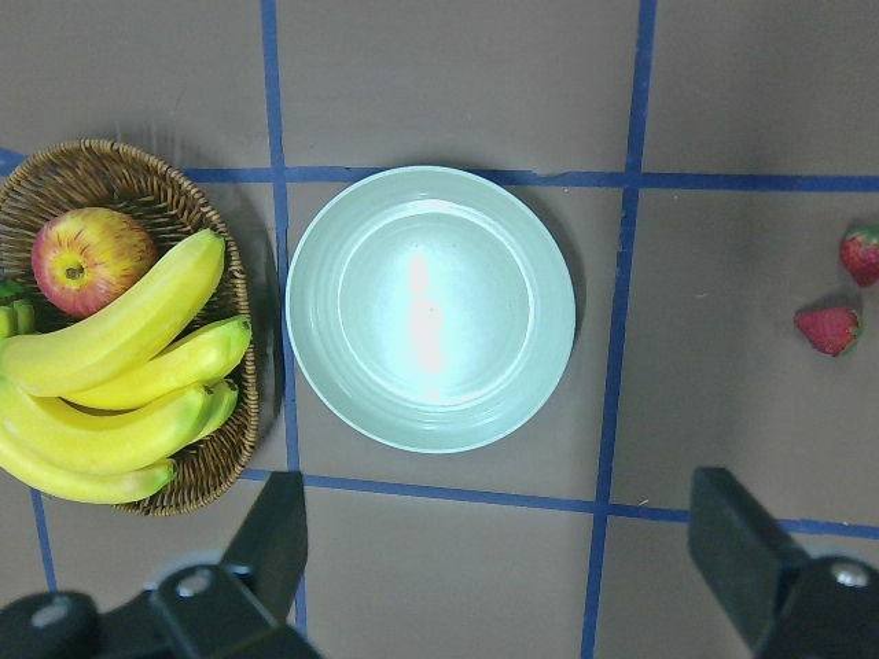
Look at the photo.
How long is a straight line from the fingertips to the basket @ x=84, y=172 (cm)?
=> That's about 41.5 centimetres.
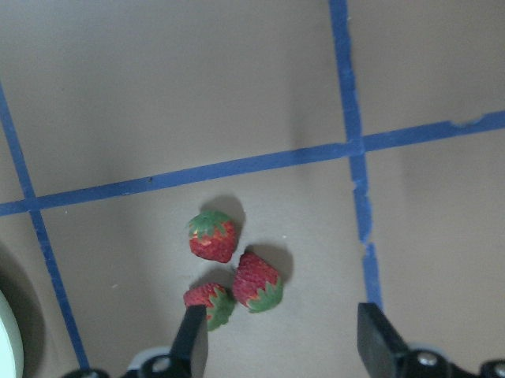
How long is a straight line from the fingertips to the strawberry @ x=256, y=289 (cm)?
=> That's about 6.7 centimetres.
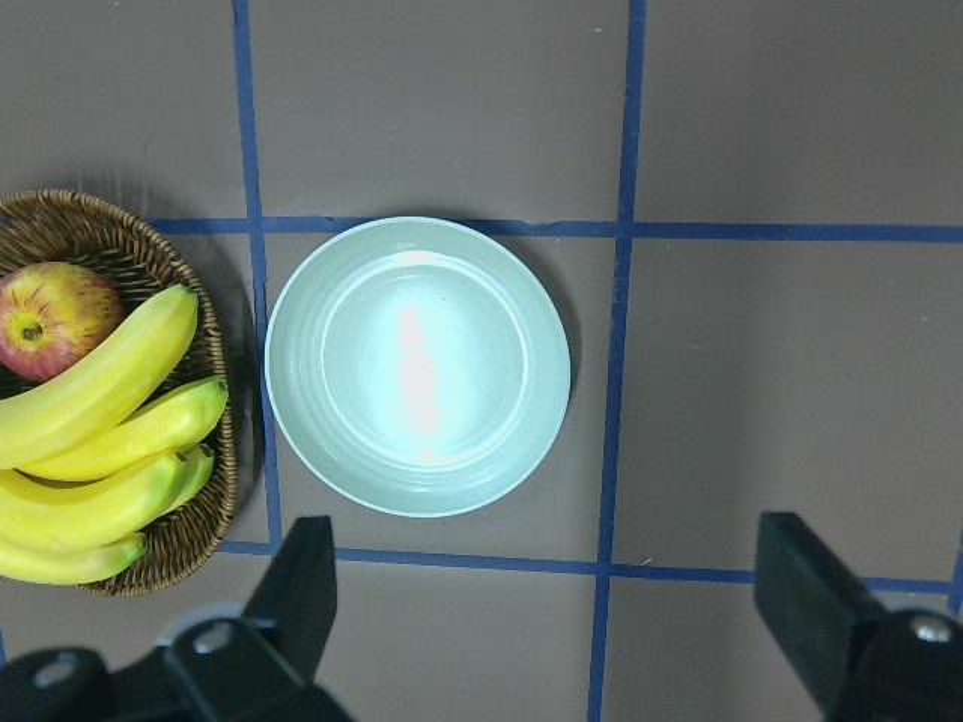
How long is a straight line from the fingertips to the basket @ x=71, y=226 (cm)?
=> That's about 42.3 centimetres.
